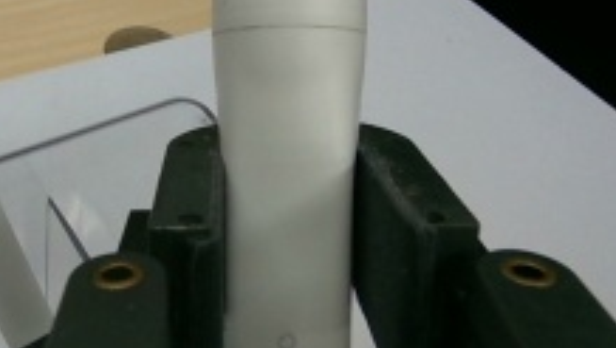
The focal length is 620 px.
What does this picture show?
A smooth, whitish cylindrical object sits between the dark jaws of a gripper, with a clear item on the left and a pale surface behind.

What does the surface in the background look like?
It is a plain, pale white or light grey surface, with a light wood-coloured area at the upper left.

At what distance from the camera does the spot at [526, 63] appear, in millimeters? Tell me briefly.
Close to 434mm.

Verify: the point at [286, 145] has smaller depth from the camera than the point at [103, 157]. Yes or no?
Yes

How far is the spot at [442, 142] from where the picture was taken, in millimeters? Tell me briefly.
The camera is 352mm from the spot at [442, 142].

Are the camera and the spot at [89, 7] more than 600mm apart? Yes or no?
No

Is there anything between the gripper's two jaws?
Yes, a pale cylindrical object is between them.

